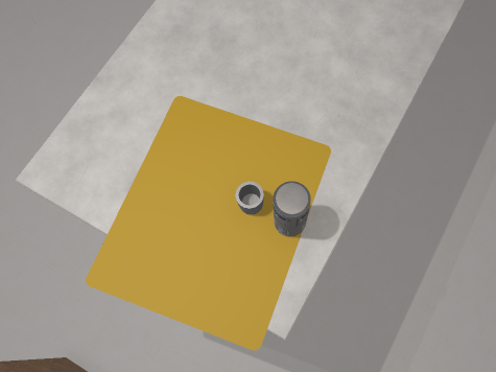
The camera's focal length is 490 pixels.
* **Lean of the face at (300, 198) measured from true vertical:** 90°
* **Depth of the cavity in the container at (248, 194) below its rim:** 4.4cm
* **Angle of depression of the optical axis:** 72°
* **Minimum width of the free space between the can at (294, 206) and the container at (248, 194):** 2.3cm
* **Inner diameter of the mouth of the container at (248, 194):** 3.4cm
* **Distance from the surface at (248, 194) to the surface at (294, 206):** 15.7cm
